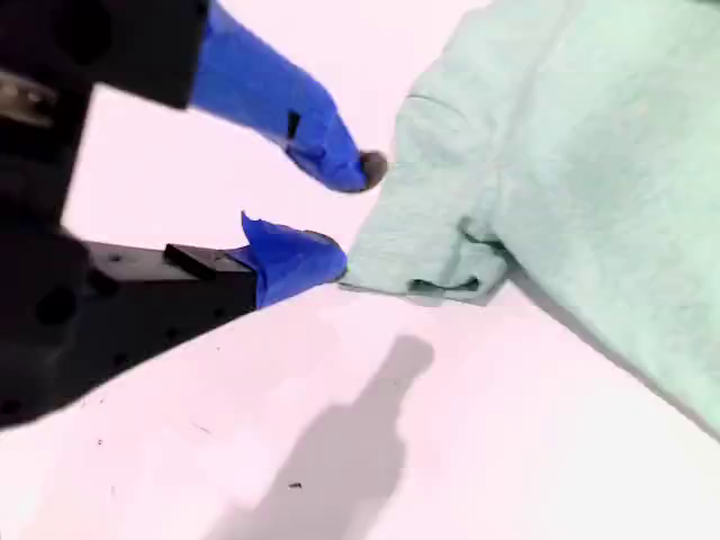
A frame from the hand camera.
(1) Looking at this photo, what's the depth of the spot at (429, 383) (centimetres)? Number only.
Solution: 16.8
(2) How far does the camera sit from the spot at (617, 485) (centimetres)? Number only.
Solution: 12.5
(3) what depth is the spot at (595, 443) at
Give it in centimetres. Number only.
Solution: 13.3
